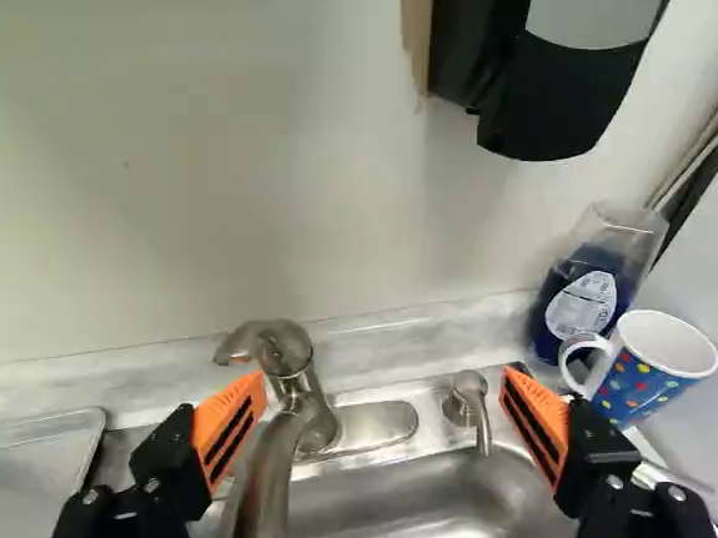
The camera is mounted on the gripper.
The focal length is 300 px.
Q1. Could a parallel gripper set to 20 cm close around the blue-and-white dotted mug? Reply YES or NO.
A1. YES

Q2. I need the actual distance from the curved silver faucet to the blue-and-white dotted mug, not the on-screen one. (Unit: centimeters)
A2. They're about 35.4 cm apart.

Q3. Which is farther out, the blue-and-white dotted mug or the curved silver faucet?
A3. The blue-and-white dotted mug is the farther one.

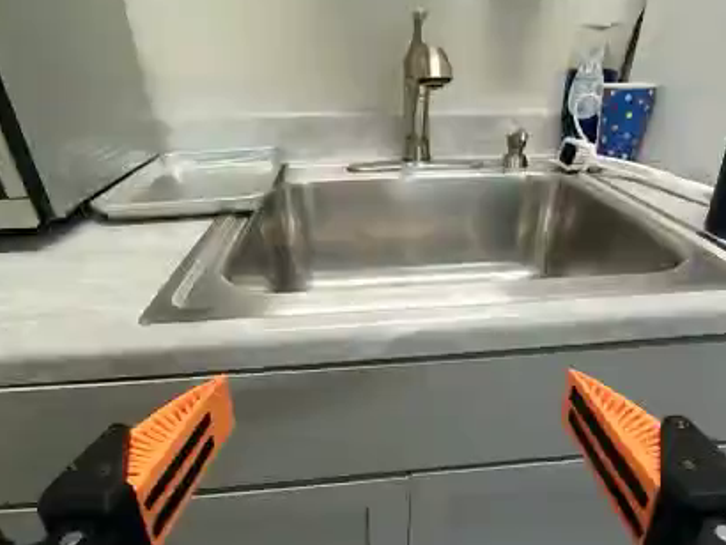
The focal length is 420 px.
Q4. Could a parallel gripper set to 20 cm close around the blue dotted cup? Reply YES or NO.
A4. YES

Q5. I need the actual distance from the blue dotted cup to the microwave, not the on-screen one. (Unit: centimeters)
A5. They're about 85.1 cm apart.

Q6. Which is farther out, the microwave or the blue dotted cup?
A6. The blue dotted cup is the farther one.

